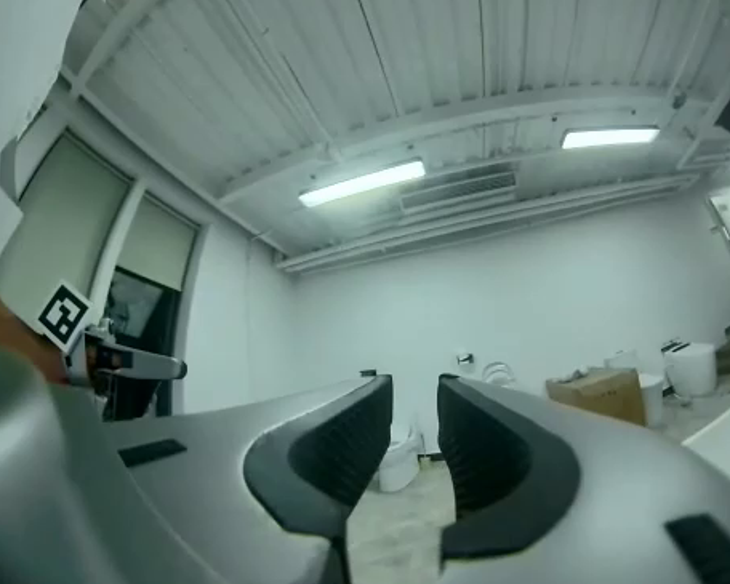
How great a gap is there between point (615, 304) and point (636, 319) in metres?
0.329

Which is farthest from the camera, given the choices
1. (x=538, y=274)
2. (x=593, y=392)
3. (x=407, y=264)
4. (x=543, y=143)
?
(x=407, y=264)

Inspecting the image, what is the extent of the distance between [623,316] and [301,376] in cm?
411.0

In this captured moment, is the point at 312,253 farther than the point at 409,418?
Yes

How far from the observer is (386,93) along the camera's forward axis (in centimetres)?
144.8

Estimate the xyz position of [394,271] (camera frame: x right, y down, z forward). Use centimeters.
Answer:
(38.4, -26.9, 315.4)

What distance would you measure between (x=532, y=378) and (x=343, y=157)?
9.578 feet

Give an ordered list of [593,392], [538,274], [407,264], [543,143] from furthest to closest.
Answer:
[407,264]
[538,274]
[543,143]
[593,392]

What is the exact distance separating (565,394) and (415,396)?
1575mm

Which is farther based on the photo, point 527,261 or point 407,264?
point 407,264

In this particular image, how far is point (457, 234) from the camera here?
2884 millimetres

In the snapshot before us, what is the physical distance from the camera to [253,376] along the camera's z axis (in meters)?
2.748

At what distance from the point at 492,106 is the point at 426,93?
0.529 m

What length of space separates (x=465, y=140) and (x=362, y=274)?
212.3 centimetres

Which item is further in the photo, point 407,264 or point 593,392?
point 407,264

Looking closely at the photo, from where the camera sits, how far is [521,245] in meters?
2.520

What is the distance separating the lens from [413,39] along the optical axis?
1.028 metres

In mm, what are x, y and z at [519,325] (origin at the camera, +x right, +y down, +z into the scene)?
(1699, 429, 2364)

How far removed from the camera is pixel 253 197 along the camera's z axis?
2.514m

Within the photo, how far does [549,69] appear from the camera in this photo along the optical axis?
3.308 ft

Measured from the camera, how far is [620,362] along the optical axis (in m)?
1.608

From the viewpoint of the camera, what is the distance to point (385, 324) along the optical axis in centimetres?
303.2

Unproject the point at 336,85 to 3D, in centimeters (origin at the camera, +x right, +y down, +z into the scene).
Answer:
(-27.2, -147.1, 139.5)
